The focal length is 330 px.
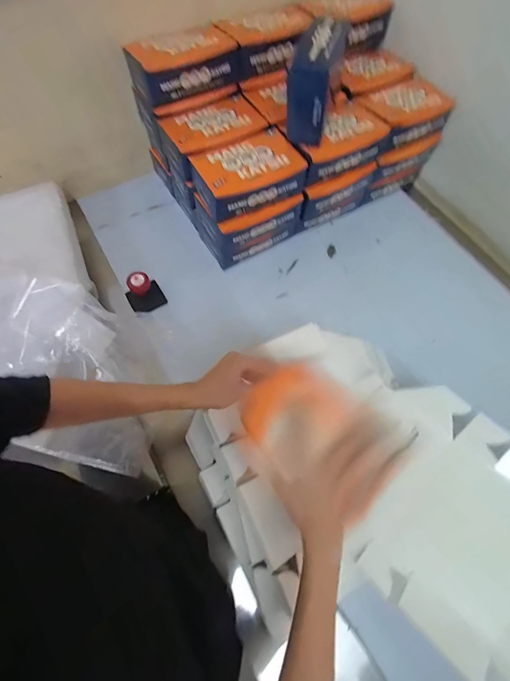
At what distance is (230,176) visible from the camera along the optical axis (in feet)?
1.790

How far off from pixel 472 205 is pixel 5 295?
1121 millimetres

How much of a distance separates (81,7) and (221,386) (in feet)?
2.093

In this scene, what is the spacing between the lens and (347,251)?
72.5cm

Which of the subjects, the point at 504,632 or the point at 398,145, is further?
the point at 398,145

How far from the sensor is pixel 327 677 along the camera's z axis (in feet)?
0.967

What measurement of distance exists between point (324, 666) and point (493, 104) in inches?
44.40

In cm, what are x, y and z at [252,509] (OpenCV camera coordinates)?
(-0.3, 24.5, 48.2)

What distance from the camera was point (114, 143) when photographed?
0.710m

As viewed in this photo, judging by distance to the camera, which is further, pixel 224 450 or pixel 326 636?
pixel 224 450

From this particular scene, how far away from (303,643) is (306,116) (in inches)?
26.61

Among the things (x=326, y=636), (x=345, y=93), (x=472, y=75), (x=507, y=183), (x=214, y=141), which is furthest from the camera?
(x=507, y=183)

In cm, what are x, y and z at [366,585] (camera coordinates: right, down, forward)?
(26.5, 58.3, 79.2)

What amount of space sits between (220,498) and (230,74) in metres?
0.729

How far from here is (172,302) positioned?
662mm

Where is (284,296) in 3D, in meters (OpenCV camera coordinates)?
(0.061, -0.090, 0.681)

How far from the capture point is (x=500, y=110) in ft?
2.647

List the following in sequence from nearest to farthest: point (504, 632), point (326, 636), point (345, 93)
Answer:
1. point (326, 636)
2. point (504, 632)
3. point (345, 93)

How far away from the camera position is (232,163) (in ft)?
1.820

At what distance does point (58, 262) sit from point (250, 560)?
2.005 feet

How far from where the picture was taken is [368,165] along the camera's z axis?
65.6cm

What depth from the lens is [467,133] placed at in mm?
860
